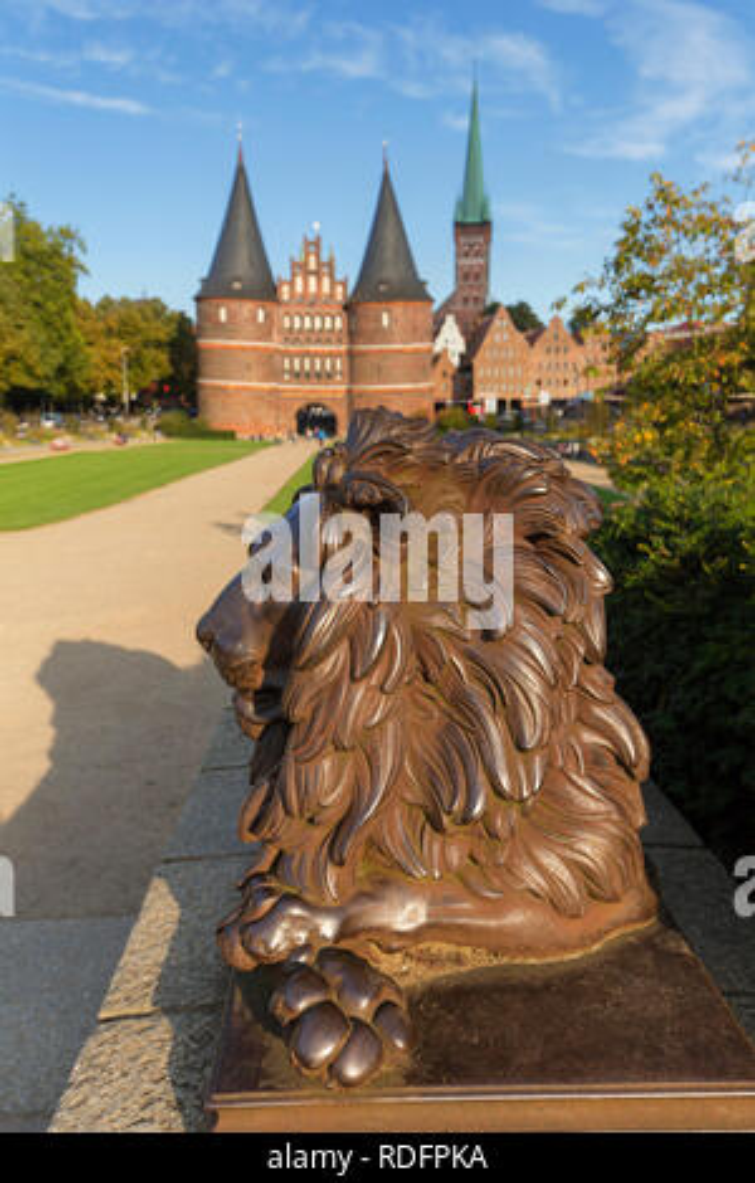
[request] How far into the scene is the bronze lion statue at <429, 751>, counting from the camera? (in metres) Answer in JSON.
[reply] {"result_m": 1.53}
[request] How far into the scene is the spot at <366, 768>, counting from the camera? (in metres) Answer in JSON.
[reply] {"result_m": 1.53}
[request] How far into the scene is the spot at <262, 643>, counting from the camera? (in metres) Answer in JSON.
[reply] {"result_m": 1.54}
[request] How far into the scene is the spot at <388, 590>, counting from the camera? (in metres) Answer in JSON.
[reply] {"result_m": 1.52}
